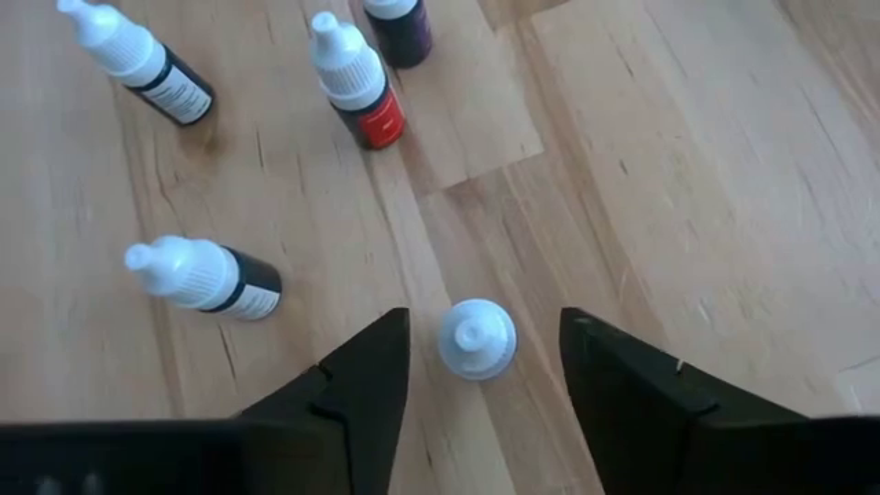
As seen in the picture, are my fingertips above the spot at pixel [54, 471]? Yes.
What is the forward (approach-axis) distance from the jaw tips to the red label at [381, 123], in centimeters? Still 4.4 centimeters.
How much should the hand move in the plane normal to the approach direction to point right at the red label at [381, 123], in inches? The gripper should go 1.2 inches left and 1.7 inches up.
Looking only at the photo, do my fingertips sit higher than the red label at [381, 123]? No.
